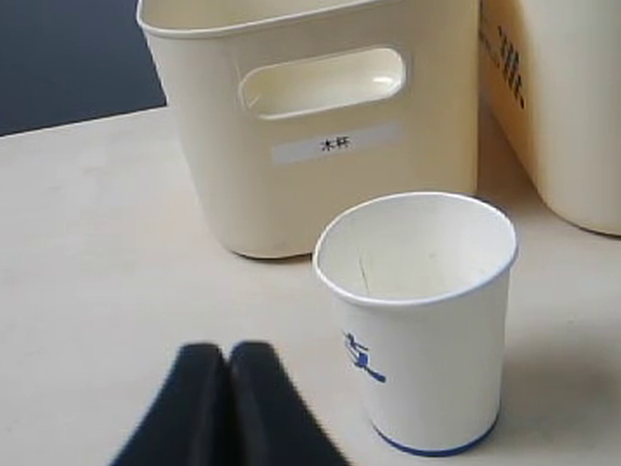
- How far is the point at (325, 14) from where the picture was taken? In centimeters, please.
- About 42.5 cm
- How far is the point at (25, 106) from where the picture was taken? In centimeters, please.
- About 103.1 cm
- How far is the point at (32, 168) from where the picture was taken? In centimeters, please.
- About 66.9 cm
